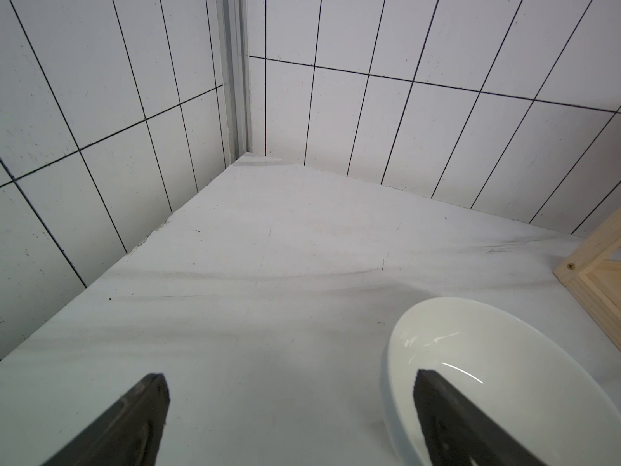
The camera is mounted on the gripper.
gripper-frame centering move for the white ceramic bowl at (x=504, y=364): 14.3 cm to the right and 5.9 cm down
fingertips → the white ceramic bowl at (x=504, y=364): 16.3 cm
